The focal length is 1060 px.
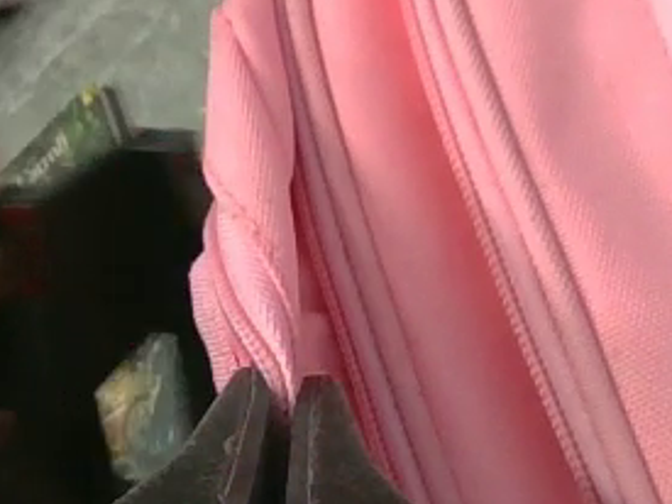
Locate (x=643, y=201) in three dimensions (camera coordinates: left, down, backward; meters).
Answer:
(-0.042, -0.007, -0.144)

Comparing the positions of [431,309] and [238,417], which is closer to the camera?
[238,417]

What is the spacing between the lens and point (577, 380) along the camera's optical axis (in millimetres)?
142

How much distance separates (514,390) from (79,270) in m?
0.118

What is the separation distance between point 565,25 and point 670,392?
0.053 meters

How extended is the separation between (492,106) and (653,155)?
2.3 centimetres

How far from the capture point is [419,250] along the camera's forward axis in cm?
15.7

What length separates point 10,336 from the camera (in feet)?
0.715

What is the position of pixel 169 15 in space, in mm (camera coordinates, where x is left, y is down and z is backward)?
(86, -122, -548)

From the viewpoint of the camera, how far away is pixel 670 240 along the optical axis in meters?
0.141

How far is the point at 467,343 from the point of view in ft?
0.505

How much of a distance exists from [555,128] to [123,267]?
0.129 m

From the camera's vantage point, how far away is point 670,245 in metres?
0.141

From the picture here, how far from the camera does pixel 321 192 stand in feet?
0.524

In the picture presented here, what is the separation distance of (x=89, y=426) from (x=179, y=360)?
34 millimetres

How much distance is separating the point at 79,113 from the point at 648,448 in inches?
18.68

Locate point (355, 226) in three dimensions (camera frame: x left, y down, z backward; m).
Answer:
(-0.003, -0.004, -0.157)

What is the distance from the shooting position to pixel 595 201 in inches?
5.69

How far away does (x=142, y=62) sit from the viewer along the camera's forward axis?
55.8 cm
